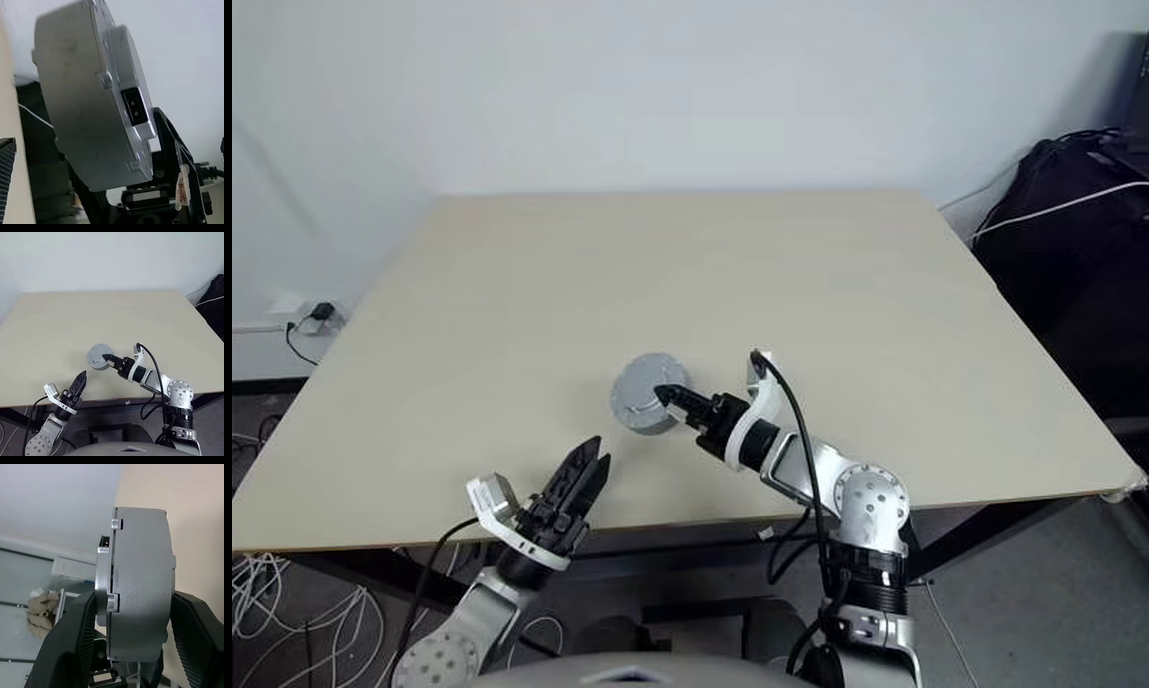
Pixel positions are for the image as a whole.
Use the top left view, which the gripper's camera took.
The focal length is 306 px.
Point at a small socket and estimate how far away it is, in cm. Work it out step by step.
Position in the image: (127, 103)
Edges: (128, 87), (140, 123)
Size in pixels = sqrt((140 - 128)^2 + (123 - 87)^2) = 38 px
True size ≈ 1.5 cm
Depth = focal length * true size / size in pixels = 306 * 1.5 / 38 = 12.1 cm
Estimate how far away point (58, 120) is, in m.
0.102
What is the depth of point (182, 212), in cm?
17.3
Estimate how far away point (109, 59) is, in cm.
10.5
